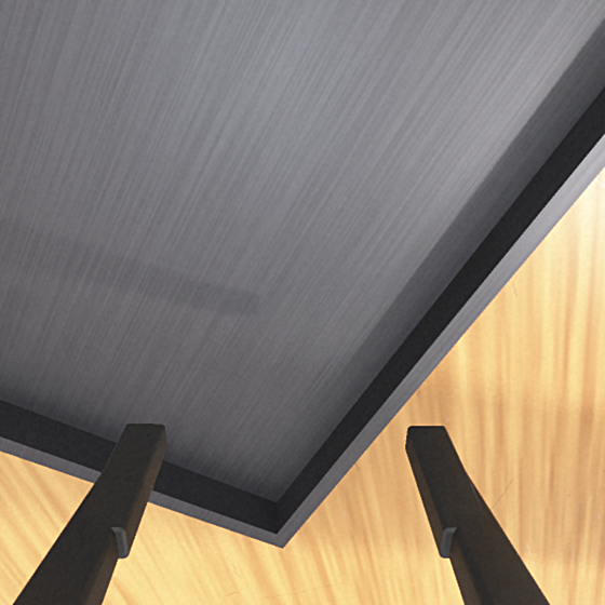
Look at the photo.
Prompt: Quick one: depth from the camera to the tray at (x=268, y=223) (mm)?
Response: Around 149 millimetres.

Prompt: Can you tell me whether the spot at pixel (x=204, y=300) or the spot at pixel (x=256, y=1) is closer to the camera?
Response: The spot at pixel (x=256, y=1).

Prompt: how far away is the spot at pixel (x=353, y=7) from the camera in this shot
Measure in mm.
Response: Around 124 millimetres.

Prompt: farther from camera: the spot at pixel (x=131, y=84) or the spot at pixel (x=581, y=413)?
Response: The spot at pixel (x=581, y=413).

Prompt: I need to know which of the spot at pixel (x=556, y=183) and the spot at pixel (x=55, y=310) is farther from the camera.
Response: The spot at pixel (x=55, y=310).

